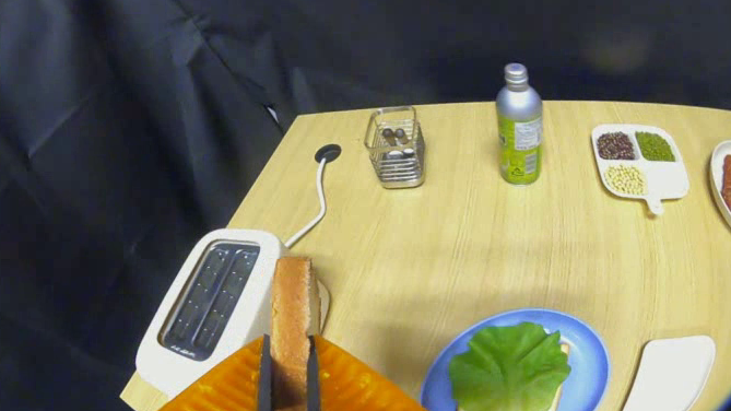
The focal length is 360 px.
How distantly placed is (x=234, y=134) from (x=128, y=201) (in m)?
0.410

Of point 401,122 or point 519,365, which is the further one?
point 401,122

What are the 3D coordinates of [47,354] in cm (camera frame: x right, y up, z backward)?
(-71.1, -42.7, -51.7)

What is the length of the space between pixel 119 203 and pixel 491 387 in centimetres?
91.2

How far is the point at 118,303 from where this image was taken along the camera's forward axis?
0.733 m

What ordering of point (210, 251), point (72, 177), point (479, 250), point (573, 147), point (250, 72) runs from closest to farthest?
point (210, 251) < point (479, 250) < point (573, 147) < point (72, 177) < point (250, 72)

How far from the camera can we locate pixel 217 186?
104.7 cm

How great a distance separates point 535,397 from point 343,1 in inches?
33.55

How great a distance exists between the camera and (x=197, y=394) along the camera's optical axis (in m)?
0.087

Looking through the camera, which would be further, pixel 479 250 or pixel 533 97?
pixel 479 250

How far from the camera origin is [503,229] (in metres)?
0.469

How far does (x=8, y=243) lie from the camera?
483mm

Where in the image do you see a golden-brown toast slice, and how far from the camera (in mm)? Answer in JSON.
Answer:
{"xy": [292, 321], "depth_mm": 135}

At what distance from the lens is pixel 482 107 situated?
0.658m

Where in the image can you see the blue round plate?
(593, 365)

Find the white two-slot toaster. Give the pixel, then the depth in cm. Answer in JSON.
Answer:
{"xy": [208, 308], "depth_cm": 31.0}

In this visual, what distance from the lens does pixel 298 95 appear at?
1.041 meters

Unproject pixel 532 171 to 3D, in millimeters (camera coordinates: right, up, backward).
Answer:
(243, 53, -475)

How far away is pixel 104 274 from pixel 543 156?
3.263 ft

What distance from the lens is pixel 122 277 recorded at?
75.8cm
